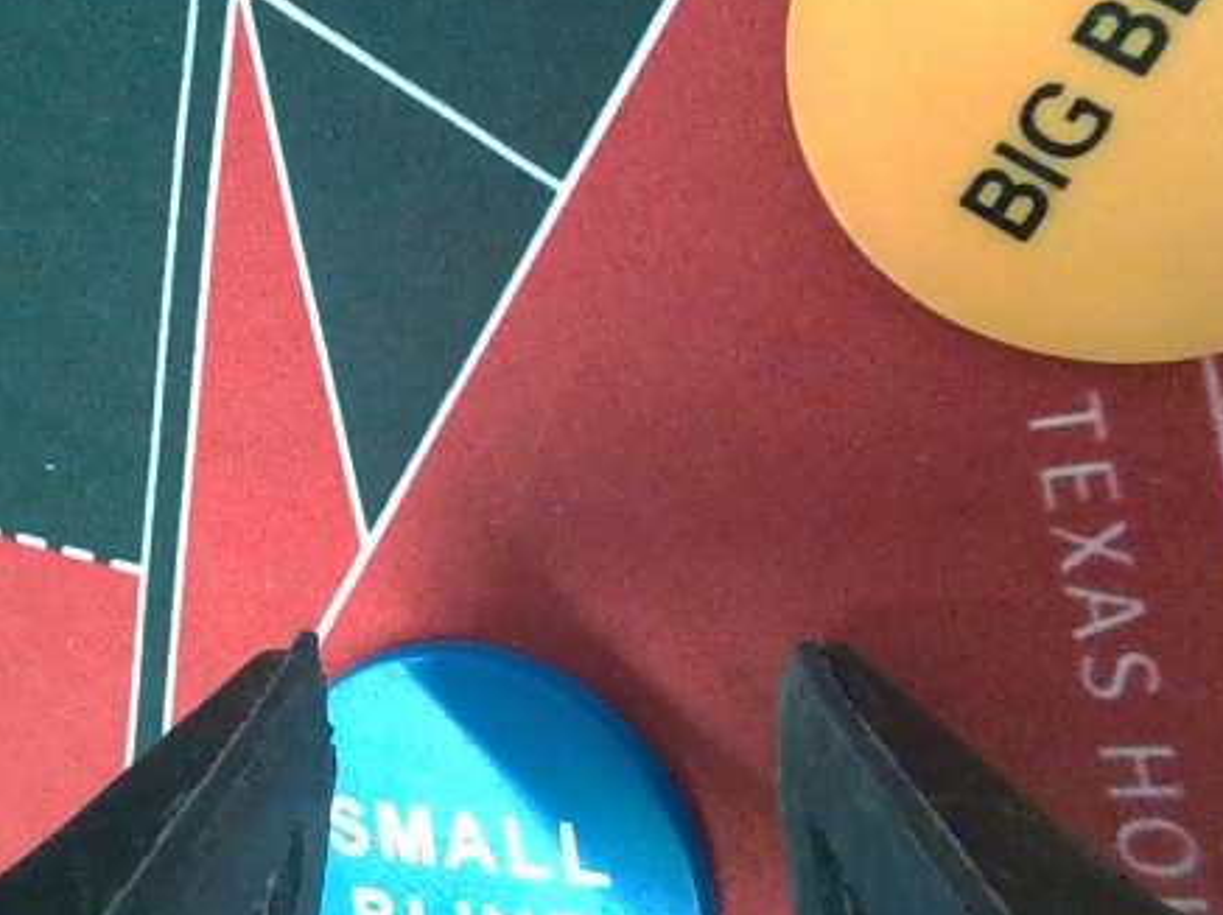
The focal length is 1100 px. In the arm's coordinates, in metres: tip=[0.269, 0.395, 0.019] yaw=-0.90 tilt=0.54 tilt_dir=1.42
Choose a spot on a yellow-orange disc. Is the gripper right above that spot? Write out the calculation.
Yellow-orange disc: at (1109, 9)
Where the gripper would land: (587, 670)
Offset right in the picture ≈ 0.043 m
Offset up in the picture ≈ 0.057 m
Picture right, in the arm's axes = (cos(yaw), sin(yaw)) = (cos(-0.90), sin(-0.90)) = (0.622, -0.783)
Picture up, in the arm's axes = (-sin(yaw), cos(yaw)) = (0.783, 0.622)
Move = offset right × picture right + offset up × picture up = 0.043 × (0.622, -0.783) + 0.057 × (0.783, 0.622) = (0.071, 0.002) m
Target = tip + move = (0.269, 0.395) + (0.071, 0.002) = (0.340, 0.397) m
Length of the move = √(0.071² + 0.002²) = 0.071 m
Lined up (within 0.02 m)? 0.071 ≥ 0.02, so no
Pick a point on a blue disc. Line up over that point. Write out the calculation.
Blue disc: at (513, 838)
Where the gripper would land: (587, 670)
Offset right in the picture ≈ -0.006 m
Offset up in the picture ≈ -0.017 m
Picture right, in the arm's axes = (cos(yaw), sin(yaw)) = (cos(-0.90), sin(-0.90)) = (0.622, -0.783)
Picture up, in the arm's axes = (-sin(yaw), cos(yaw)) = (0.783, 0.622)
Move = offset right × picture right + offset up × picture up = -0.006 × (0.622, -0.783) + (-0.017) × (0.783, 0.622) = (-0.017, -0.006) m
Target = tip + move = (0.269, 0.395) + (-0.017, -0.006) = (0.252, 0.389) m
Length of the move = √((-0.017)² + (-0.006)²) = 0.018 m
Lined up to begin with (within 0.02 m)? 0.018 < 0.02, so yes
